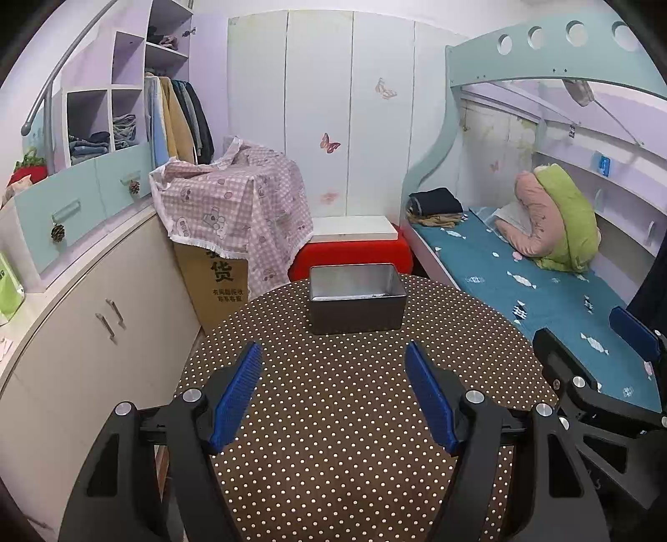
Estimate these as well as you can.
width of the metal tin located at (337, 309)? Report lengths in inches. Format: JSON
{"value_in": 5.6}
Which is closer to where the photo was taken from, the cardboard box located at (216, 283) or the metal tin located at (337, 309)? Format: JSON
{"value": "metal tin"}
